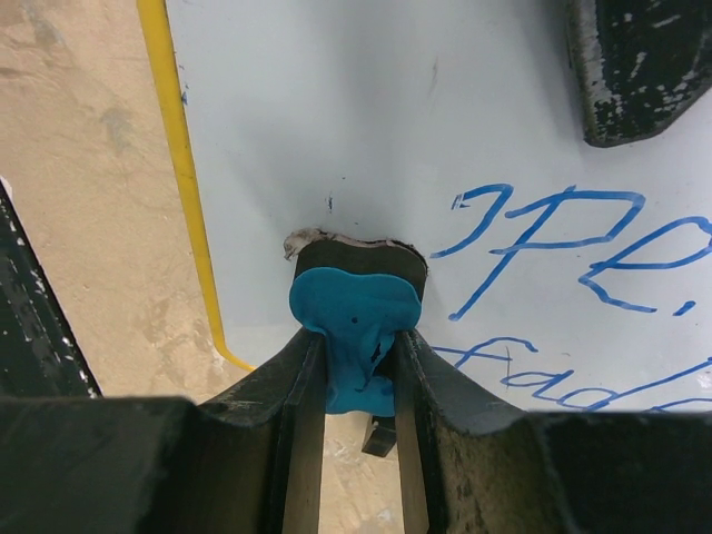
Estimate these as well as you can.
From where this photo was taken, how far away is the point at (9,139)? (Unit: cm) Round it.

23 cm

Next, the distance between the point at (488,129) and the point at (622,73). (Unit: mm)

33 mm

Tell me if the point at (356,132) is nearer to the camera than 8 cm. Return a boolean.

false

